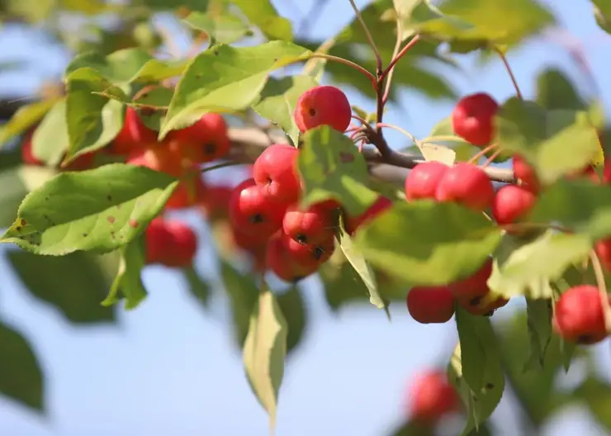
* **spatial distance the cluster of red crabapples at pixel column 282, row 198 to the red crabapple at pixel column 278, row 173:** 0.009 m.
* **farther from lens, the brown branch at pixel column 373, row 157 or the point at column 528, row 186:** The brown branch at pixel column 373, row 157.
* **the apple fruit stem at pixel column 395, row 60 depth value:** 0.365 m.
